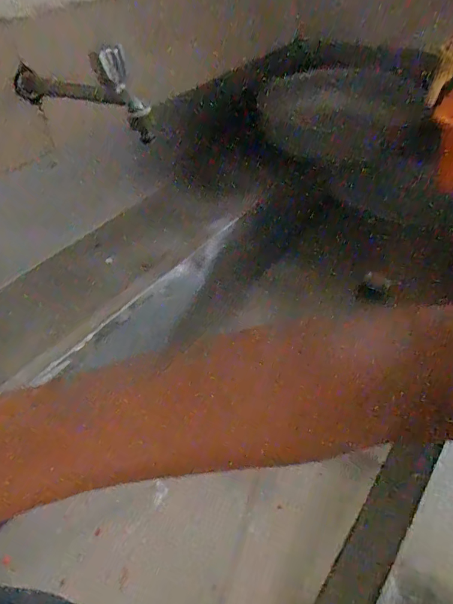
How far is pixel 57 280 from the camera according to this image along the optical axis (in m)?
0.774

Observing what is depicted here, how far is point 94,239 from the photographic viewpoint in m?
0.732

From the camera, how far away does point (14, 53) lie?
0.570m

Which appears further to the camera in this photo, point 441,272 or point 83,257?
point 441,272

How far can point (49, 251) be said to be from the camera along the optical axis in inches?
29.30

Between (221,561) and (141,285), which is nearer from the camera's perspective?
(221,561)

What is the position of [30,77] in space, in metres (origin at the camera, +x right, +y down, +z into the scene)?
(-0.284, -0.325, 0.581)

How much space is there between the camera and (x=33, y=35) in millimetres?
546

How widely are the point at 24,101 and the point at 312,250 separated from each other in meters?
0.505

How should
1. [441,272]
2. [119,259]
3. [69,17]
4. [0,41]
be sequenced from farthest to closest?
[441,272] → [119,259] → [0,41] → [69,17]

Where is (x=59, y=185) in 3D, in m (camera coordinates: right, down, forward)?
(-0.282, -0.197, 0.677)

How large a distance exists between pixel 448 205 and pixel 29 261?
797 mm

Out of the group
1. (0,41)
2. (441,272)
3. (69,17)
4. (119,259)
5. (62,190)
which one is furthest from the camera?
(441,272)

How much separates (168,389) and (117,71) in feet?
1.656

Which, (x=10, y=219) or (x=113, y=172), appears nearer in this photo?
(x=113, y=172)

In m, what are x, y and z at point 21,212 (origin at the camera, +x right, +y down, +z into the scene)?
(-0.362, -0.158, 0.708)

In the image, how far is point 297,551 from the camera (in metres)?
0.580

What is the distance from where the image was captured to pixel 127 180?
63.8 centimetres

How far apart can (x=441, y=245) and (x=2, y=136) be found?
0.818 metres

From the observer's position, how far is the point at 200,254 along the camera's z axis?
75.3 centimetres

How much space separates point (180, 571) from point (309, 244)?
1.751 ft

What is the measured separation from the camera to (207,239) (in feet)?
2.383

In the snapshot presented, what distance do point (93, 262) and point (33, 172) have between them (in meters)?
0.181
